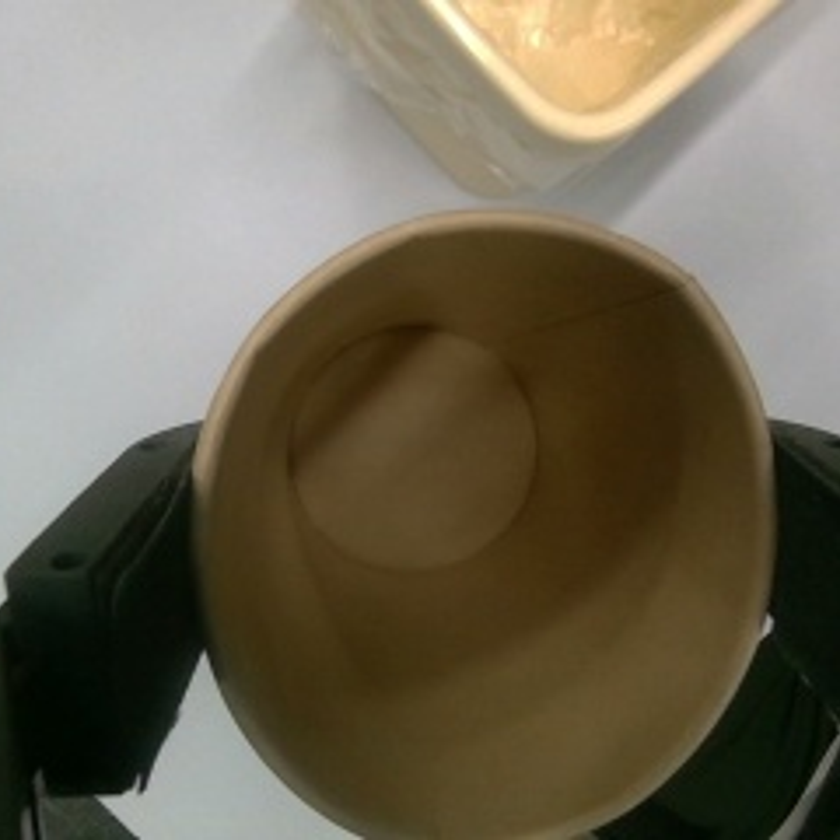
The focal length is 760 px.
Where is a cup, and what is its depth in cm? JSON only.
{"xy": [484, 526], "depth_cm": 15.1}
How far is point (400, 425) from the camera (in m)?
0.152
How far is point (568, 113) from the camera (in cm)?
22.6
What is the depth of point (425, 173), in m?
0.367
